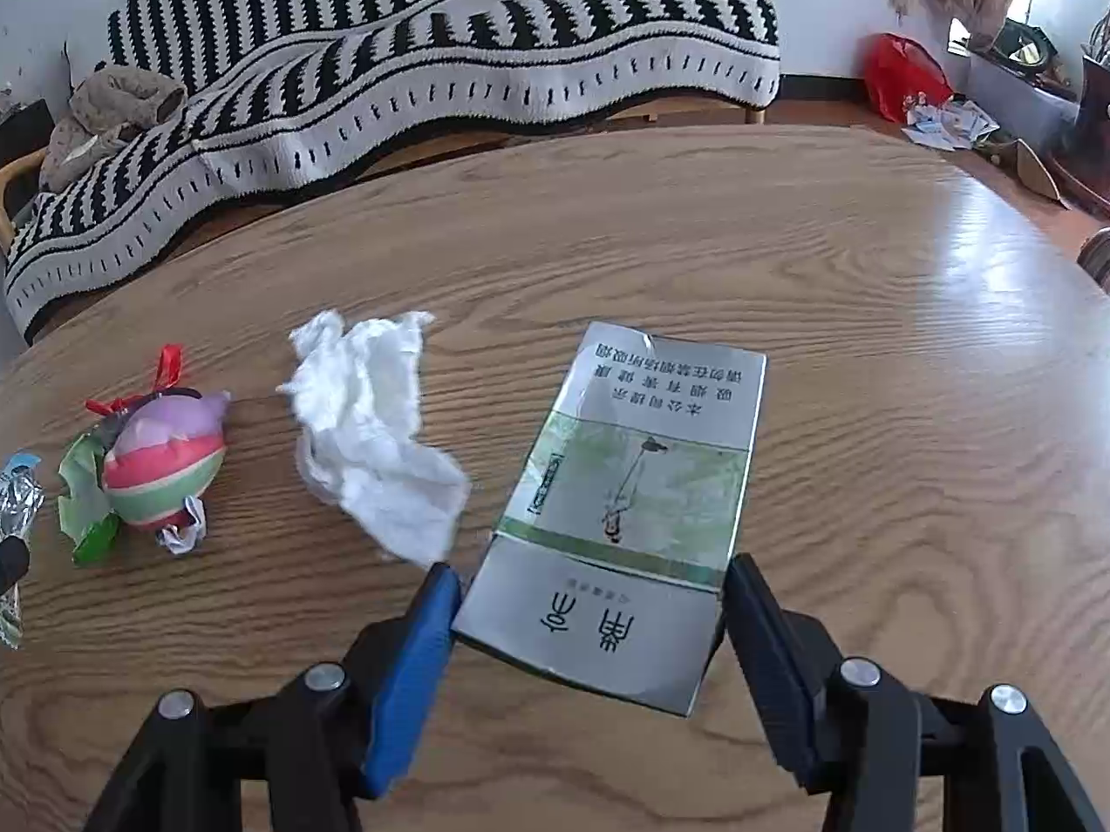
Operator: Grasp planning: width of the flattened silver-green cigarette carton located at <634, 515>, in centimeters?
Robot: Around 5.4 centimeters.
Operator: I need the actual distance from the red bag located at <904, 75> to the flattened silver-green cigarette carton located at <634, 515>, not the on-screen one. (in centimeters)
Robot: Around 219.8 centimeters.
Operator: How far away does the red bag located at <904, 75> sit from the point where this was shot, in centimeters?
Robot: Around 138.7 centimeters.
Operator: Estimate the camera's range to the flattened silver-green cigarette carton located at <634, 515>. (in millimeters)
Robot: Around 124 millimeters.
